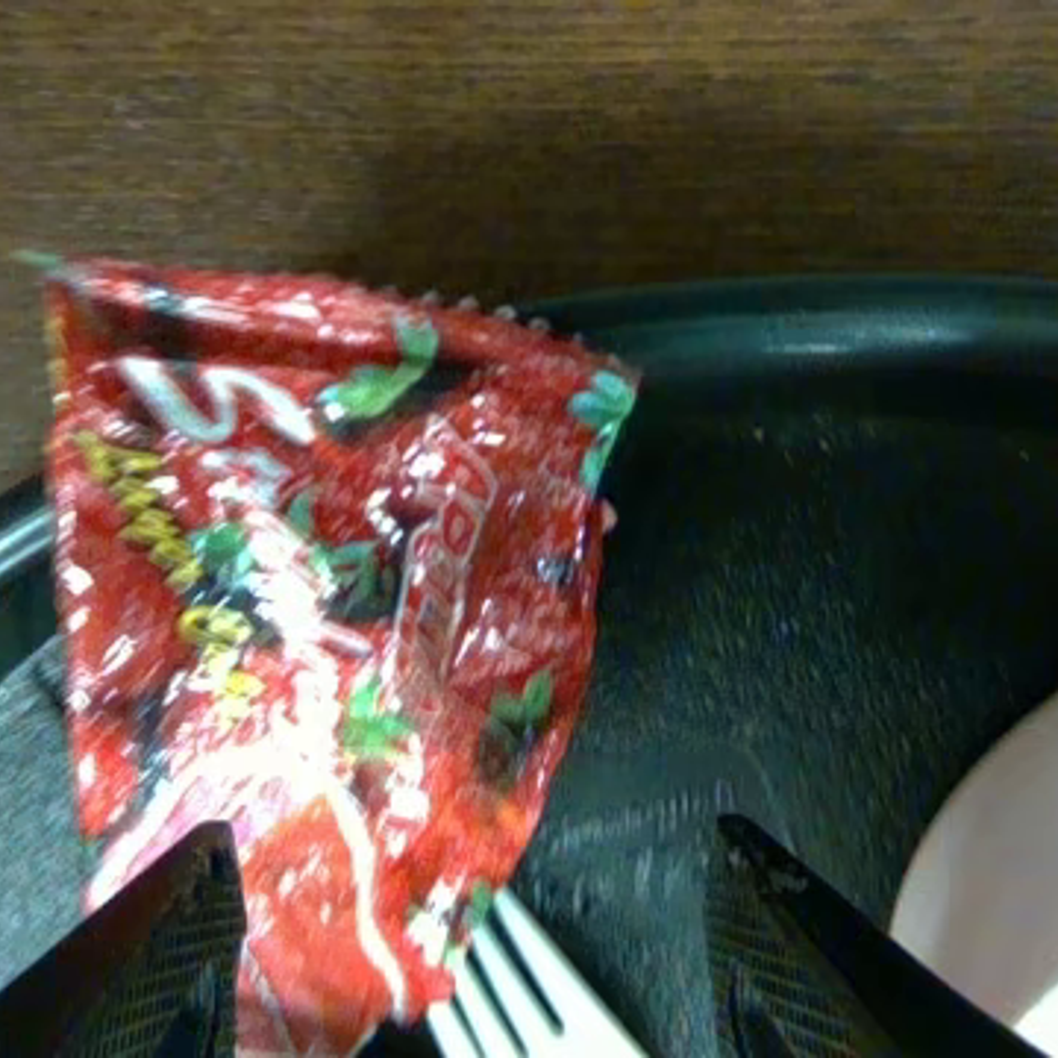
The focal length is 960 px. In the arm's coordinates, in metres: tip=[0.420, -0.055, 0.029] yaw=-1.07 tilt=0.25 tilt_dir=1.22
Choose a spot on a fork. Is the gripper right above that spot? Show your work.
Fork: pixel (521, 1012)
Going straight down, the gripper lands at: (493, 805)
Offset right in the picture ≈ 0.003 m
Offset up in the picture ≈ -0.043 m
Picture right, in the arm's axes = (cos(yaw), sin(yaw)) = (cos(-1.07), sin(-1.07)) = (0.480, -0.877)
Picture up, in the arm's axes = (-sin(yaw), cos(yaw)) = (0.877, 0.480)
Move = offset right * picture right + offset up * picture up = 0.003 * (0.480, -0.877) + (-0.043) * (0.877, 0.480) = (-0.036, -0.023) m
New position = tip + move = (0.420, -0.055) + (-0.036, -0.023) = (0.384, -0.078) m
Distance to move = sqrt((-0.036)^2 + (-0.023)^2) = 0.043 m
Lined up (within 0.02 m)? 0.043 >= 0.02, so no
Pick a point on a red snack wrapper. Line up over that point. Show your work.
Red snack wrapper: pixel (333, 442)
Going straight down, the gripper lands at: (493, 805)
Offset right in the picture ≈ -0.016 m
Offset up in the picture ≈ 0.041 m
Picture right, in the arm's axes = (cos(yaw), sin(yaw)) = (cos(-1.07), sin(-1.07)) = (0.480, -0.877)
Picture up, in the arm's axes = (-sin(yaw), cos(yaw)) = (0.877, 0.480)
Move = offset right * picture right + offset up * picture up = -0.016 * (0.480, -0.877) + 0.041 * (0.877, 0.480) = (0.028, 0.034) m
New position = tip + move = (0.420, -0.055) + (0.028, 0.034) = (0.448, -0.021) m
Distance to move = sqrt(0.028^2 + 0.034^2) = 0.044 m
Lined up to begin with (within 0.02 m)? 0.044 >= 0.02, so no
